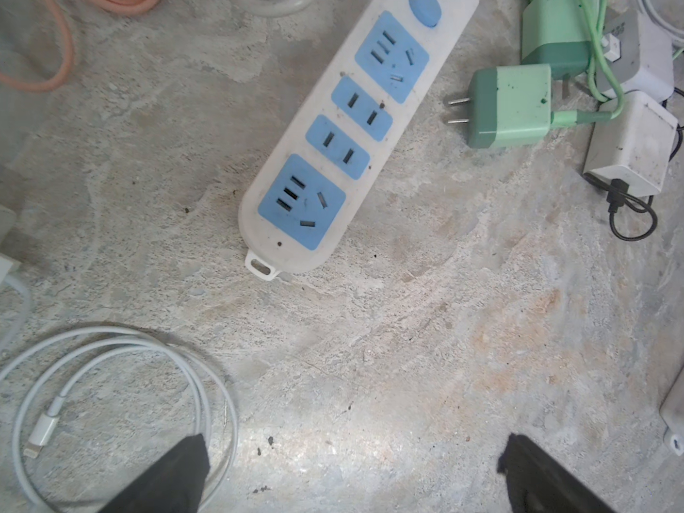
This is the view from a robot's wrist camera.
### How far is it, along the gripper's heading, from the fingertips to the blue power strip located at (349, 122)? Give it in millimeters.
Approximately 116 millimeters.

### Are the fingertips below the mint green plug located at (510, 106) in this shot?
Yes.

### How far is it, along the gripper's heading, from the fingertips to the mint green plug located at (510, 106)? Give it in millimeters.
Approximately 153 millimeters.

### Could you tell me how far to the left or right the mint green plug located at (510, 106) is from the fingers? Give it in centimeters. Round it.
9 centimeters to the right.

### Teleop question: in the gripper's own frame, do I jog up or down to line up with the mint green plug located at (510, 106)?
Up.

